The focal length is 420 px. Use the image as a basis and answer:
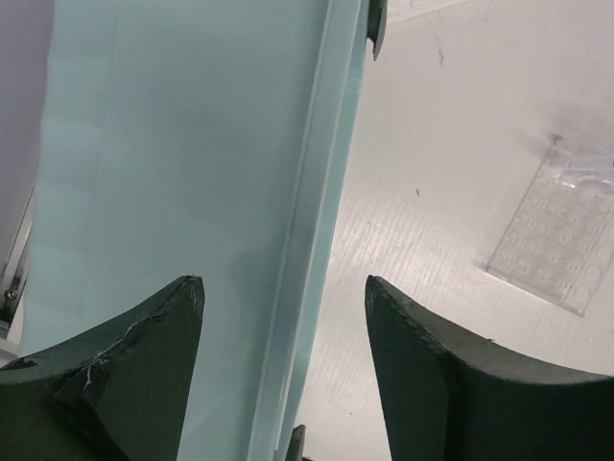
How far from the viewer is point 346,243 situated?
37.4 centimetres

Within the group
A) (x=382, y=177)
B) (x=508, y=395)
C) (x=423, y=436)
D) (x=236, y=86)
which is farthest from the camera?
(x=382, y=177)

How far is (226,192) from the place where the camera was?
167 mm

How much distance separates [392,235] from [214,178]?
23.9 centimetres

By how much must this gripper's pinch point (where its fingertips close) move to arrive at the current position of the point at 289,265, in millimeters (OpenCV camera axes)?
(1, -6, 11)

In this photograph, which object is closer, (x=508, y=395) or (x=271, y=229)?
(x=508, y=395)

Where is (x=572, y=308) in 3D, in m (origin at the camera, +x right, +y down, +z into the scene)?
(0.244, 0.072, 0.392)

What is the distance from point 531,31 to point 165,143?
1.119 ft

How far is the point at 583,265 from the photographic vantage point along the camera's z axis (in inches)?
15.23

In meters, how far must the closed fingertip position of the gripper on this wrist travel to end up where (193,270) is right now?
0.048

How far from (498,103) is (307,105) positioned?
276mm

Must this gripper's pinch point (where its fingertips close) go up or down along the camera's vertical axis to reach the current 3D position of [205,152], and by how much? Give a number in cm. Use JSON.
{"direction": "up", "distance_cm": 5.2}

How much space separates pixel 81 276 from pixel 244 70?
0.385 ft

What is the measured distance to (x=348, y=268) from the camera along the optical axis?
1.237ft

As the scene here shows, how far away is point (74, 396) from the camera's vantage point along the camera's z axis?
2.33 inches

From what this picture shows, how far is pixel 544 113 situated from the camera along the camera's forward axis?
0.370m

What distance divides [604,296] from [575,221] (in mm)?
77

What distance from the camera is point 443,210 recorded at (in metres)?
0.375

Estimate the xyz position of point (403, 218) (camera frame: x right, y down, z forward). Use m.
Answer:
(0.085, -0.011, 0.375)

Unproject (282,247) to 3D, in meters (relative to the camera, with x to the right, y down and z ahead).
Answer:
(-0.010, 0.007, 0.162)

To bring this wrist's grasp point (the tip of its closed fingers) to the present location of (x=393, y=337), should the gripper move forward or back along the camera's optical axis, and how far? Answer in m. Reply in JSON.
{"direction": "back", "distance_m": 0.039}

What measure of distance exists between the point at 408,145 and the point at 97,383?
13.37 inches

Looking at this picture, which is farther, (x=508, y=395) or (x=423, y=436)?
(x=423, y=436)

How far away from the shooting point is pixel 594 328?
395 millimetres

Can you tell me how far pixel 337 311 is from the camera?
15.02 inches

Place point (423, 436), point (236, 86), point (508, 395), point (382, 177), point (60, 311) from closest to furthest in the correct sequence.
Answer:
point (508, 395) < point (423, 436) < point (236, 86) < point (60, 311) < point (382, 177)

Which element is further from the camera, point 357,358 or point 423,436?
point 357,358
